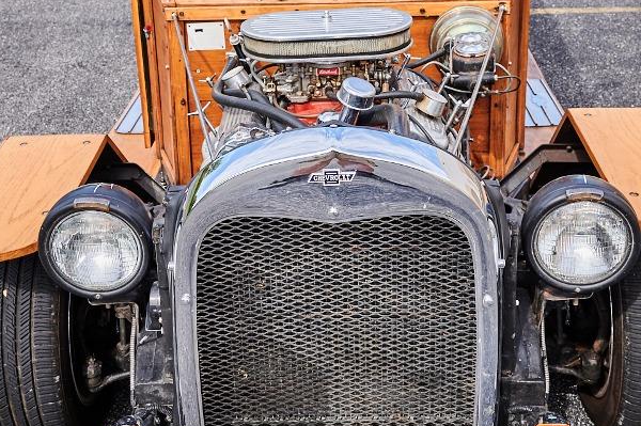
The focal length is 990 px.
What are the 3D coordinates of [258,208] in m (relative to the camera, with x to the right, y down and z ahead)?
(-0.14, -0.01, 2.22)

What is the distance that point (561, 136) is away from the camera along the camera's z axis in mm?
3570

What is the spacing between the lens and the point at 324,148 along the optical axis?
7.39 feet

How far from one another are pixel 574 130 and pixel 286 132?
1419mm

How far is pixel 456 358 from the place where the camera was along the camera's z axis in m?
2.40

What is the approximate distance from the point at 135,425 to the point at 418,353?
75 cm

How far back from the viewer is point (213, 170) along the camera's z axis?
239cm

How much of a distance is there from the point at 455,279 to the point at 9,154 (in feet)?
5.68

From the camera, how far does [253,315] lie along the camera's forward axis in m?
2.34

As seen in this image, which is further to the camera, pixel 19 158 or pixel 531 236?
pixel 19 158

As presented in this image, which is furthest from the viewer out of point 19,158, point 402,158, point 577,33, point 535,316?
point 577,33

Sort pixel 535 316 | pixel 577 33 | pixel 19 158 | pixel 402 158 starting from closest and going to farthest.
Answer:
pixel 402 158 < pixel 535 316 < pixel 19 158 < pixel 577 33

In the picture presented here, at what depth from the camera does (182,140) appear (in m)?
3.53

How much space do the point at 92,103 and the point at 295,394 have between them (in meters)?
3.75

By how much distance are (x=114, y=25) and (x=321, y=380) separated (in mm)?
5290

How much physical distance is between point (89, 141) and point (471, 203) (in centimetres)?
159

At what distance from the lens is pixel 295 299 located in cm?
232

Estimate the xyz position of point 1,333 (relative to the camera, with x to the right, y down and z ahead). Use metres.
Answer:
(-0.92, 0.35, 2.90)

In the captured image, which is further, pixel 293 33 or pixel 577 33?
pixel 577 33

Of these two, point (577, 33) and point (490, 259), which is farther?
point (577, 33)

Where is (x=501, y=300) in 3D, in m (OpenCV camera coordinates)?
(0.46, 0.22, 2.52)

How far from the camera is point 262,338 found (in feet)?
7.76

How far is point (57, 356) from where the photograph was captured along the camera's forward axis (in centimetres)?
292
